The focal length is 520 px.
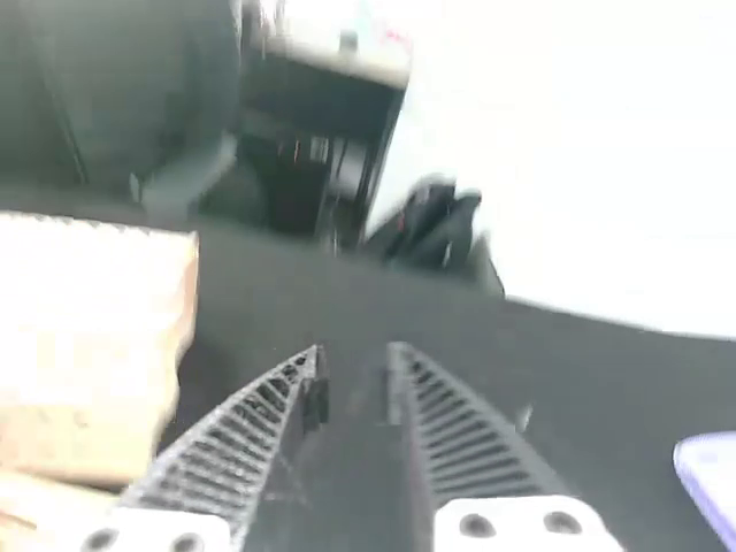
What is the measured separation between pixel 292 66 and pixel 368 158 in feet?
1.049

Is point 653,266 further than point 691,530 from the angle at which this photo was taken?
Yes

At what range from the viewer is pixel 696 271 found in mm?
1337

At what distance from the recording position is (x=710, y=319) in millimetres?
1356

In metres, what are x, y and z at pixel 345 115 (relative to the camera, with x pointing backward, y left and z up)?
(-1.466, 0.044, 0.434)

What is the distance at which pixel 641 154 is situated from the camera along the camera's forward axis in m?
1.301

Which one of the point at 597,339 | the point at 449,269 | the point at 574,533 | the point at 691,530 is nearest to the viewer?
the point at 574,533

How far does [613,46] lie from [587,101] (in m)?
0.133

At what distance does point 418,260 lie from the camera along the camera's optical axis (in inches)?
44.02

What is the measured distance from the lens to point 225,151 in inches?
33.85

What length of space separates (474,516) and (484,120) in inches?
57.01

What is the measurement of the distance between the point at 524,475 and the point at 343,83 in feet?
4.728

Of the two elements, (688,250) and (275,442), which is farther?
(688,250)

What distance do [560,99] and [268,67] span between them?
0.767 metres

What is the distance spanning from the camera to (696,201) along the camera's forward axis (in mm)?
1289

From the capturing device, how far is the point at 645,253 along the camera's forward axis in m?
1.374

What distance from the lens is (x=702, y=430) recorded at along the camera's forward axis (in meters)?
0.400

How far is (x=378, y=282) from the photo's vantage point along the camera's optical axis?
0.458 meters

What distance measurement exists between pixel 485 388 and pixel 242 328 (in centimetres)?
18.4

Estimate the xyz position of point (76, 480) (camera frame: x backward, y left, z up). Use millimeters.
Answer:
(-272, 148, -110)

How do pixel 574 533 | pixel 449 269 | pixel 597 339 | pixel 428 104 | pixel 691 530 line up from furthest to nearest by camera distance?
pixel 428 104
pixel 449 269
pixel 597 339
pixel 691 530
pixel 574 533

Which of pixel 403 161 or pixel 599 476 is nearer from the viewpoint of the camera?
pixel 599 476

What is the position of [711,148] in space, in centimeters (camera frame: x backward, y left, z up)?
(-123.5, -82.7, 28.6)
